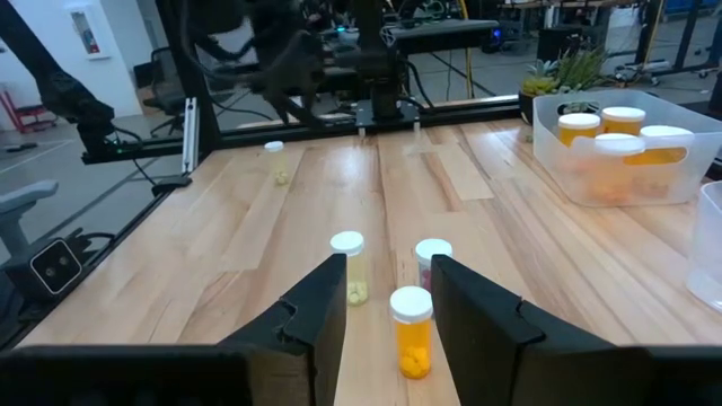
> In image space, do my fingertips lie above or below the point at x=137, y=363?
above
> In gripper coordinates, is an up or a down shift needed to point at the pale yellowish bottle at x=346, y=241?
down
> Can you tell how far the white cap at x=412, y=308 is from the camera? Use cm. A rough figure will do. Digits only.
22
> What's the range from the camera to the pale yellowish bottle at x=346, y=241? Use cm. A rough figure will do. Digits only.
29
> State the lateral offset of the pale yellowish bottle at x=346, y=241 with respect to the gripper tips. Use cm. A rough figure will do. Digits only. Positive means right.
-2
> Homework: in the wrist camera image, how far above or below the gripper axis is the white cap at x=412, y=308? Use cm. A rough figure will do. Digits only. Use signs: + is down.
8
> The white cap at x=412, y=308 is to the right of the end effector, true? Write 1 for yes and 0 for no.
1
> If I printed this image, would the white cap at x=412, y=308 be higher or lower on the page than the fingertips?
lower
